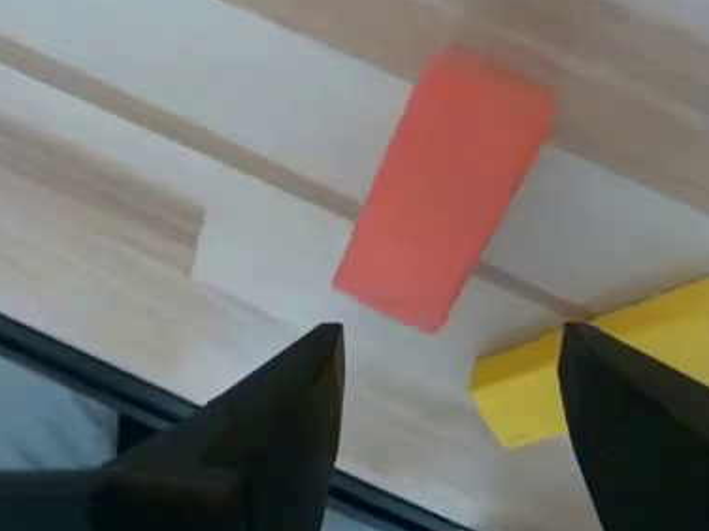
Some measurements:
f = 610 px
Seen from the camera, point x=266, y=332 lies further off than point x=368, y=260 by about 5.8 centimetres.
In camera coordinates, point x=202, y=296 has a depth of 20.5 centimetres.
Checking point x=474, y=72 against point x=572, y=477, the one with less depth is point x=474, y=72.
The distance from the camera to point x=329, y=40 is 15.2 centimetres.
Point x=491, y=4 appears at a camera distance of 14.0 centimetres.
